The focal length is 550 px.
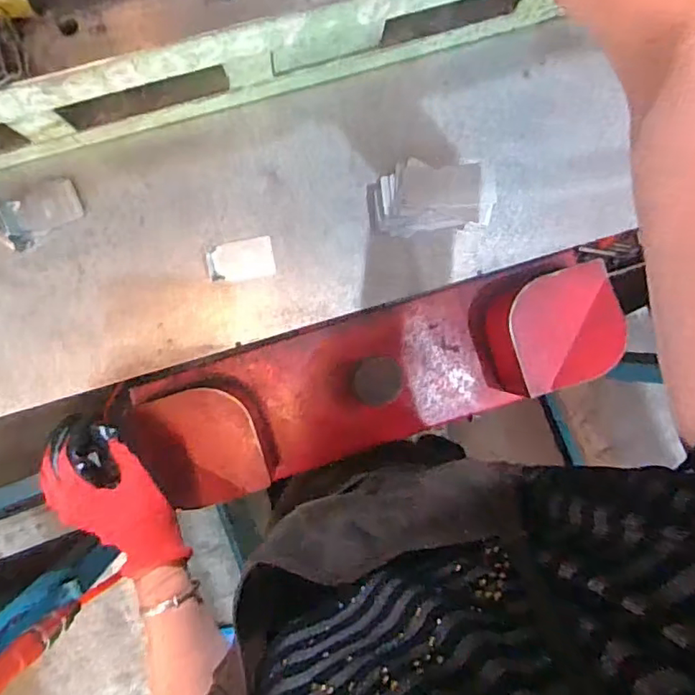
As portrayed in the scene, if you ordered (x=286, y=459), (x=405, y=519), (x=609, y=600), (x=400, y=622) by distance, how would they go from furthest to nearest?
(x=286, y=459) > (x=405, y=519) > (x=400, y=622) > (x=609, y=600)

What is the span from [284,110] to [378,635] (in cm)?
46.2

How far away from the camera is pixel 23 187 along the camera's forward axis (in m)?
0.515

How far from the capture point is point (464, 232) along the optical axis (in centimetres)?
54.7

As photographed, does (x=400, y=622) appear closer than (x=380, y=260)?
Yes

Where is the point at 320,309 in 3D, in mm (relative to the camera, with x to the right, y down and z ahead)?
(-27, -38, 542)

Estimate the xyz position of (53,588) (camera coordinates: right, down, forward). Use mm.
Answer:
(-306, 251, 572)

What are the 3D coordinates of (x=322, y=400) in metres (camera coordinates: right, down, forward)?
(-0.030, 0.062, 0.649)

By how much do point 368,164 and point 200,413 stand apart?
0.302 meters

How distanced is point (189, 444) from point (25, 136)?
1.032 ft

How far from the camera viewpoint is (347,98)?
53.9 cm

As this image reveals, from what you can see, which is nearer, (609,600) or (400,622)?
(609,600)

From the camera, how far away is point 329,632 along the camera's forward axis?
0.283 m

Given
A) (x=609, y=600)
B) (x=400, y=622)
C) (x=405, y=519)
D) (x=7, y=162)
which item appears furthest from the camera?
(x=7, y=162)

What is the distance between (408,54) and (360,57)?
1.93 inches

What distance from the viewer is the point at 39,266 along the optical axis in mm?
516

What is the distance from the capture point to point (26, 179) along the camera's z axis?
0.514 meters

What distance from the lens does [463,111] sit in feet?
1.796

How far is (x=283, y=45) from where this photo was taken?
445 millimetres

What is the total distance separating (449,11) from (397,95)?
8.3cm

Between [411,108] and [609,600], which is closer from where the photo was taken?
[609,600]

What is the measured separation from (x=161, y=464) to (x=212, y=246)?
223 mm

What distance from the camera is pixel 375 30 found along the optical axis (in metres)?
0.481
